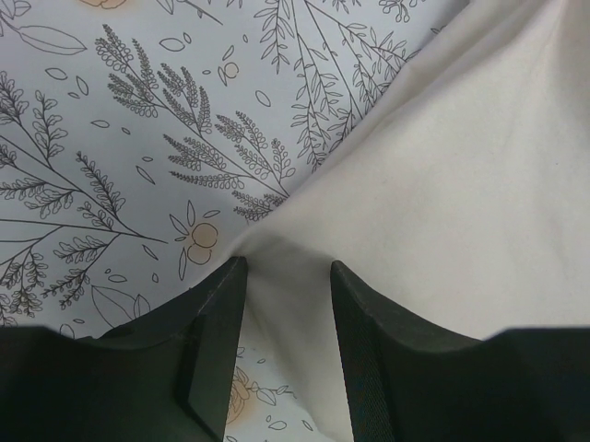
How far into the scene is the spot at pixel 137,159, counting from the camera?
The depth is 0.139 metres.
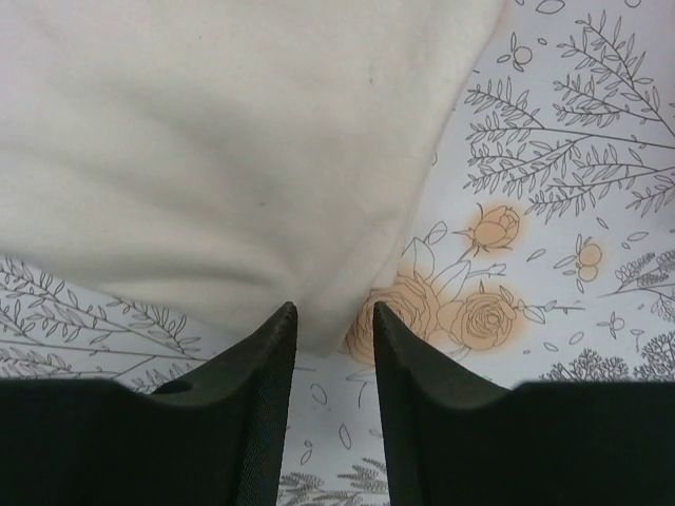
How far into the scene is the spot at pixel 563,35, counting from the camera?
The depth is 0.151 metres.
